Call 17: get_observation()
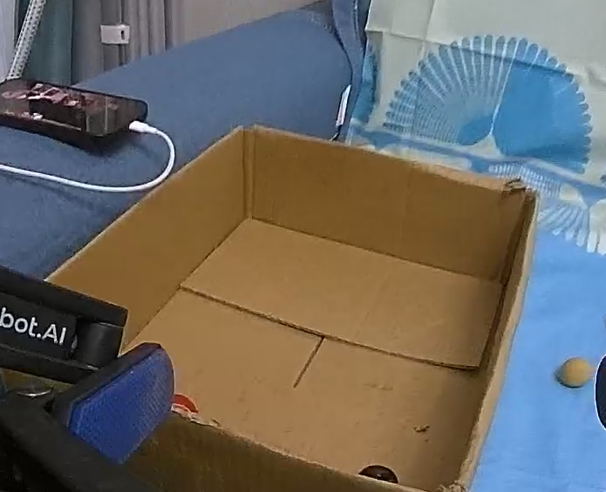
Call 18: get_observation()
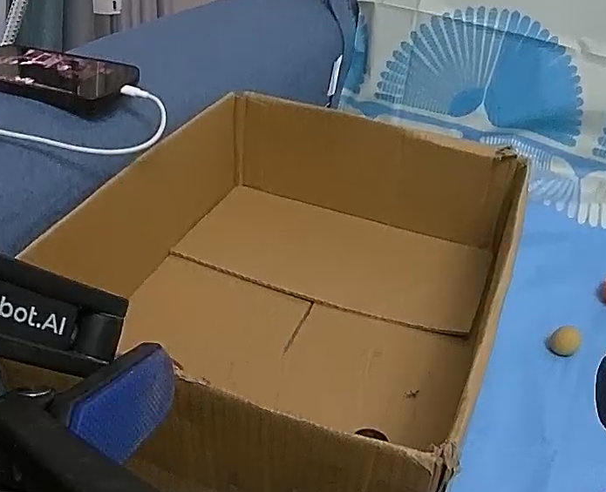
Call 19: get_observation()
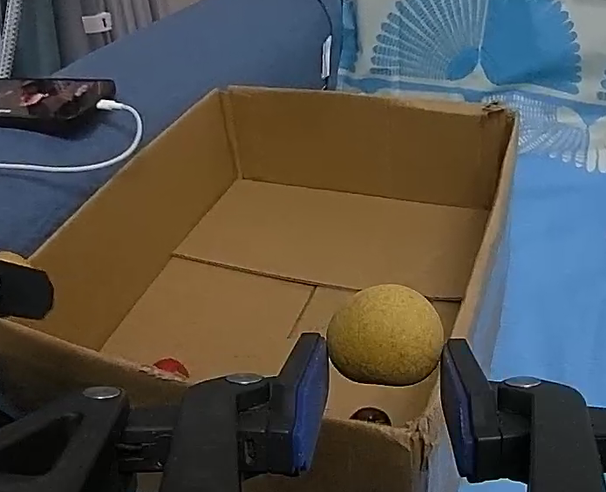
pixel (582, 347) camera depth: 461 millimetres
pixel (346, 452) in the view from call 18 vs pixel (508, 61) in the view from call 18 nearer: Pixel (346, 452) in the view from call 18
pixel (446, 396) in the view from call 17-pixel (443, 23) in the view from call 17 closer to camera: Pixel (446, 396) in the view from call 17
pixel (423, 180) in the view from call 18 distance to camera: 582 millimetres
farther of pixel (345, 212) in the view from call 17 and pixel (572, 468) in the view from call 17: Pixel (345, 212) in the view from call 17
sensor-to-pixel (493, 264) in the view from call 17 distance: 581 millimetres
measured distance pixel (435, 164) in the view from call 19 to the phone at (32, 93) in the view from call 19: 366 millimetres
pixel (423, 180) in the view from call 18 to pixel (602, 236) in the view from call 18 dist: 232 millimetres
